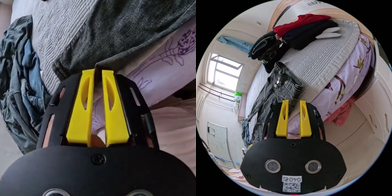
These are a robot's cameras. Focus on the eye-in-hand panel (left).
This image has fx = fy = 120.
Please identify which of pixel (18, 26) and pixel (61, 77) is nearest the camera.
pixel (61, 77)
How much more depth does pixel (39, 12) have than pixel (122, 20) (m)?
about 0.244 metres
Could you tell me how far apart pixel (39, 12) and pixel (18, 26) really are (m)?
about 0.207 metres
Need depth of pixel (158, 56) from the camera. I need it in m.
about 0.145 metres
